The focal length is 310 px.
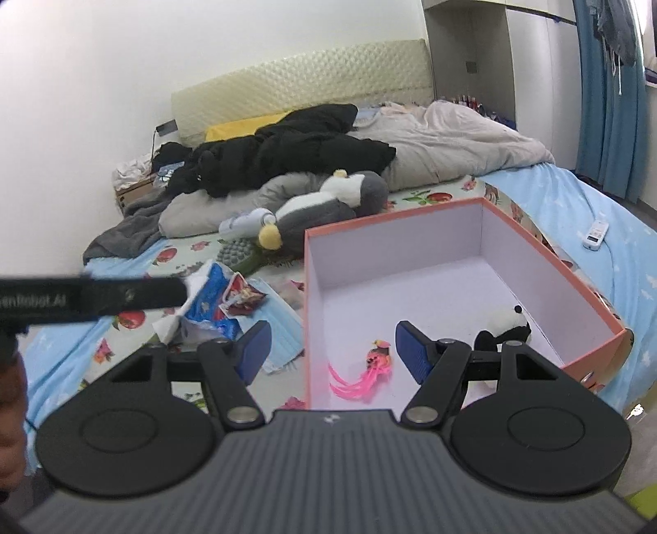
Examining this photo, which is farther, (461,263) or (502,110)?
(502,110)

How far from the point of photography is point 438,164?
0.80 m

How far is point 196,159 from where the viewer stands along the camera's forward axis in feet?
3.59

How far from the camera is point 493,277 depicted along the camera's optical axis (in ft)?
1.51

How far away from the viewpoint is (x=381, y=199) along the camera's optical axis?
0.66 meters

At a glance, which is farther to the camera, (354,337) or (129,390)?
(354,337)

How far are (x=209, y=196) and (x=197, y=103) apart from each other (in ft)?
4.51

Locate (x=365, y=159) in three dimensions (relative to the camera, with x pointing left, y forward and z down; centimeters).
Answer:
(-8.2, 73.4, -24.3)

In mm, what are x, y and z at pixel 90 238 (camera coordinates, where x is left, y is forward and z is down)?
(1477, 1424, -116)

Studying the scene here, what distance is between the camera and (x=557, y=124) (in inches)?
62.72

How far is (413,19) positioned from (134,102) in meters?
2.18

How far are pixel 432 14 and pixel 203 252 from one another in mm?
2130

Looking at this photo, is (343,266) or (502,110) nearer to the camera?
(343,266)

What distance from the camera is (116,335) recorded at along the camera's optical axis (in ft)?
1.56

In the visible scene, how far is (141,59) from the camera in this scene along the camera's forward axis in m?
1.62

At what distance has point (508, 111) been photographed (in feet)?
5.37

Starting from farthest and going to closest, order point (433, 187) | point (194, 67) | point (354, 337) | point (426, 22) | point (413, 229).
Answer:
point (194, 67) → point (426, 22) → point (433, 187) → point (413, 229) → point (354, 337)

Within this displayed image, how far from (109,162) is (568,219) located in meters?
2.42

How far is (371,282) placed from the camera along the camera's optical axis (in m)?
0.52

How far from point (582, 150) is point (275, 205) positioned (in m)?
2.37

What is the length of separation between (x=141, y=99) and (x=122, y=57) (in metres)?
0.43

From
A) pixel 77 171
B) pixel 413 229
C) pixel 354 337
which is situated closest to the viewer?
pixel 354 337

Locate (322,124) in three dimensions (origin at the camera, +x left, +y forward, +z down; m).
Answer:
(0.034, 0.983, -0.458)
